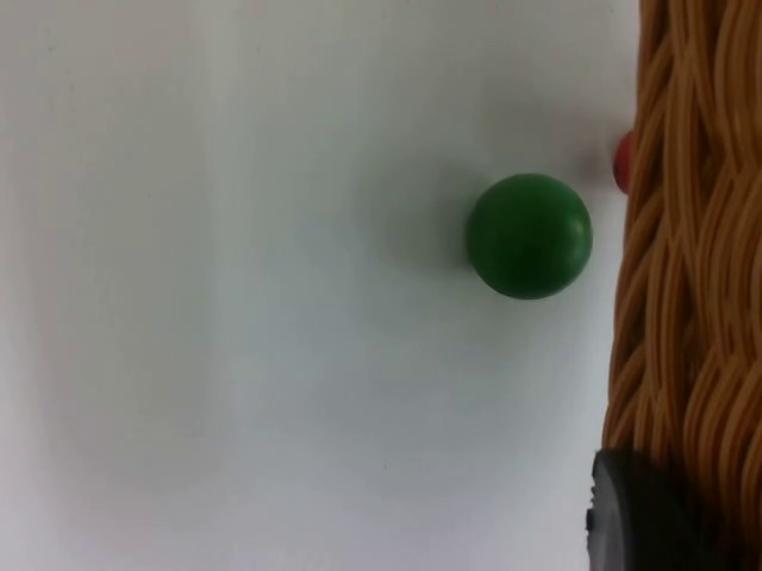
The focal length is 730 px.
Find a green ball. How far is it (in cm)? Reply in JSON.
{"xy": [530, 226], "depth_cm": 25.3}
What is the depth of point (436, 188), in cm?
26.8
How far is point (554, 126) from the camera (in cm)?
29.0
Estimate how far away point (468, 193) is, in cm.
27.6
